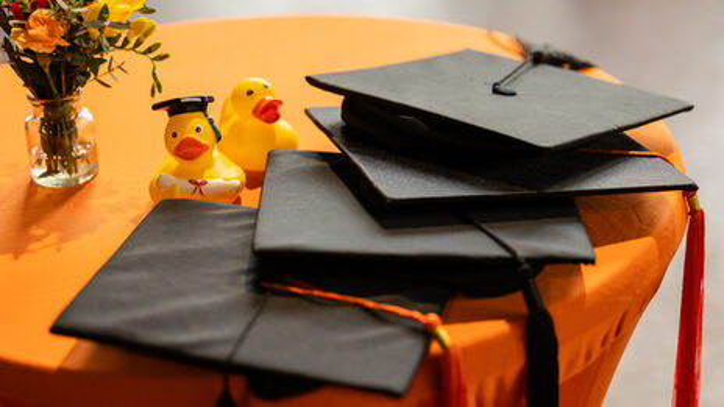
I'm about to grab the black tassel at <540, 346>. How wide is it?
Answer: Approximately 2.1 cm.
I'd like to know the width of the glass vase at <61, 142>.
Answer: Approximately 5.6 cm.
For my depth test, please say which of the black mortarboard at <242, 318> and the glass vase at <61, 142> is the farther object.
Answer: The glass vase.
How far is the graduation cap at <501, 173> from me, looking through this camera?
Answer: Approximately 81.3 cm.
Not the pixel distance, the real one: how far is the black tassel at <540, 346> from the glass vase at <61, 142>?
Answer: Approximately 43.5 cm.
